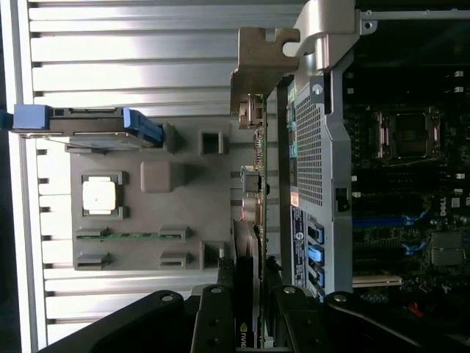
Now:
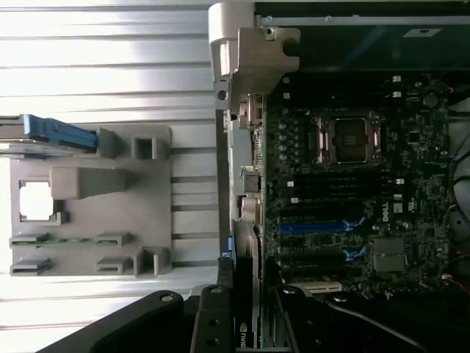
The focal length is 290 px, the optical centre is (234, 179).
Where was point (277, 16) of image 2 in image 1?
[377, 10]
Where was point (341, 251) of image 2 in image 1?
[399, 245]
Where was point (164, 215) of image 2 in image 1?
[225, 210]
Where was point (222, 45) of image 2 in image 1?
[319, 40]
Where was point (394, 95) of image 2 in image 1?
[456, 90]
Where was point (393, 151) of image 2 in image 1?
[452, 146]
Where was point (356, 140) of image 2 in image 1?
[416, 135]
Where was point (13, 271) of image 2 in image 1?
[78, 265]
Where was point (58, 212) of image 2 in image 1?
[120, 207]
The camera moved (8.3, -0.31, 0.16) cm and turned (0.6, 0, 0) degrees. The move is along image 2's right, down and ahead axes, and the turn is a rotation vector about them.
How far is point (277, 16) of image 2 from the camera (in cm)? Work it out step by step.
Match in image 1: (377, 10)
Lens distortion: small
Corrected for the turn = (377, 10) rotated by (-0.6, 0, 0) degrees = (376, 14)
Parallax in x = 376 − 277 = 99 px
Pixels from centre = 376 − 234 = 142 px
Depth = (focal length × move right − pixels from centre × move ahead) / parallax = (290 × 8.3 − 142 × 0.16) / 99 = (2407 − 22.72) / 99 = 2384.28 / 99 = 24.1 cm
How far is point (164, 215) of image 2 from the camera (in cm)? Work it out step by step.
Match in image 1: (225, 210)
Lens distortion: small
Corrected for the turn = (225, 210) rotated by (-0.6, 0, 0) degrees = (225, 213)
Parallax in x = 225 − 164 = 61 px
Pixels from centre = 225 − 234 = -9 px
Depth = (focal length × move right − pixels from centre × move ahead) / parallax = (290 × 8.3 − (-9) × 0.16) / 61 = (2407 − (-1.44)) / 61 = 2408.44 / 61 = 39.5 cm
